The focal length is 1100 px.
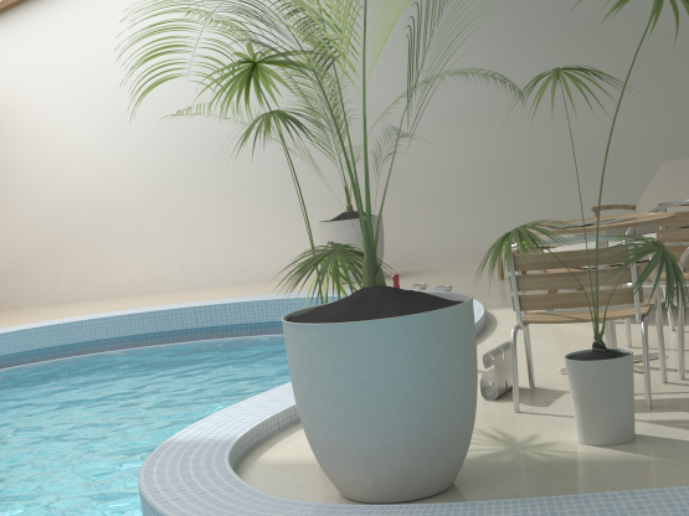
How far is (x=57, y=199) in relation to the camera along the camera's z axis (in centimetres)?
1258

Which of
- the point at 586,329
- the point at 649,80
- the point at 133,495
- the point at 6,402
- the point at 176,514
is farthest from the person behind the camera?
the point at 649,80

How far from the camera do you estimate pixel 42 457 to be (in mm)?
6061

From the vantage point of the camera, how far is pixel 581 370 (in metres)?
4.10

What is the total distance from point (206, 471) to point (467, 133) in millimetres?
8345

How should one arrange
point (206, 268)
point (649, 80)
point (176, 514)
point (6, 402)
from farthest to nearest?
1. point (206, 268)
2. point (649, 80)
3. point (6, 402)
4. point (176, 514)

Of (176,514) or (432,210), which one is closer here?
(176,514)

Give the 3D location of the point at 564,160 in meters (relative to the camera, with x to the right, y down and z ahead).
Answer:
(2.29, -1.01, 11.81)

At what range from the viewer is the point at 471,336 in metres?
3.68

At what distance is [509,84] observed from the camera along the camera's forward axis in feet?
35.1

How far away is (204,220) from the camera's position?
12376mm

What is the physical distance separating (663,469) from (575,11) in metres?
8.64

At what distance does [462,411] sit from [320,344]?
52cm

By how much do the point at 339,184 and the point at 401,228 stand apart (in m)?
0.84

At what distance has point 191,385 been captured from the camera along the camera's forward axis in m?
7.82

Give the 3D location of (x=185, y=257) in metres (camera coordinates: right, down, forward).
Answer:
(-1.81, -0.01, 12.45)

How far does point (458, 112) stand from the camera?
39.1 feet

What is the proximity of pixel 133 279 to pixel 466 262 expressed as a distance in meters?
3.78

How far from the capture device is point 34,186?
41.4 ft

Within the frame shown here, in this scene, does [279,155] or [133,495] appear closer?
[133,495]

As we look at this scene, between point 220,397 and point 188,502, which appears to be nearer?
point 188,502

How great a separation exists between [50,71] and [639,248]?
9856 millimetres

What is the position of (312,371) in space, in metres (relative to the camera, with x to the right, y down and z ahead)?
(-0.11, 0.37, 3.60)
